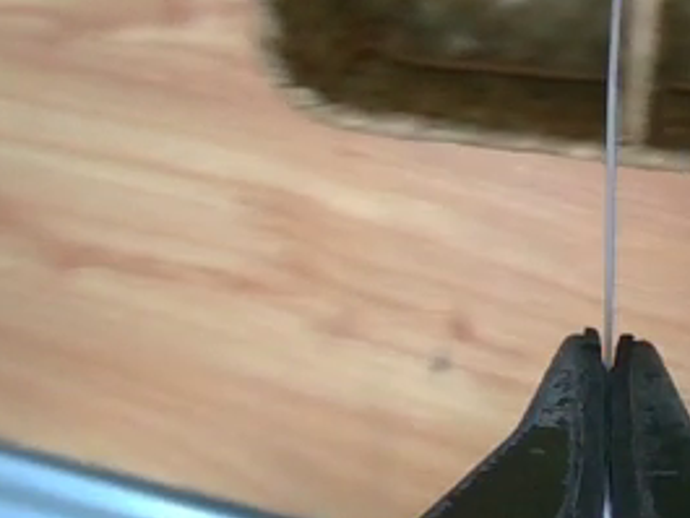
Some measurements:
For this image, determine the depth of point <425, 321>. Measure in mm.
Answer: 340 mm
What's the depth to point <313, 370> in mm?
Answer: 361 mm
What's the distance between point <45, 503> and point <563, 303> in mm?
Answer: 201 mm
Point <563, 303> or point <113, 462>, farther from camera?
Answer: point <113, 462>
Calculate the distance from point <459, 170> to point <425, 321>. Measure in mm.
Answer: 50 mm
